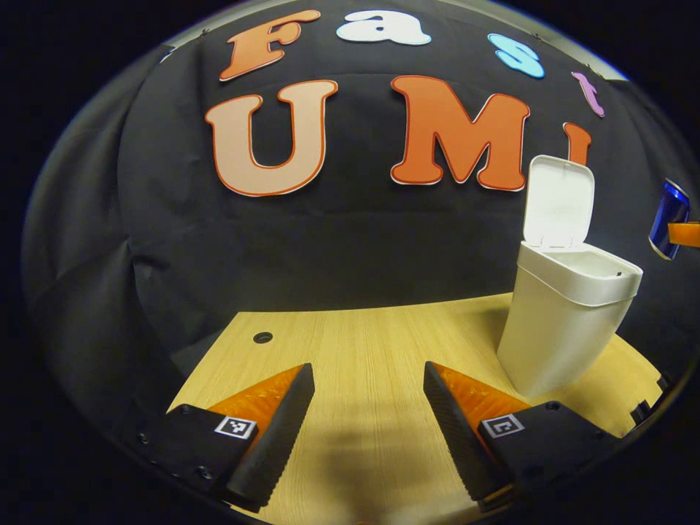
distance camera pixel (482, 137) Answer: 325 mm
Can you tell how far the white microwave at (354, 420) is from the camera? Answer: I can't find the white microwave in this picture.
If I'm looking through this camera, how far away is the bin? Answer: 162 mm
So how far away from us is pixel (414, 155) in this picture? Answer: 350 mm
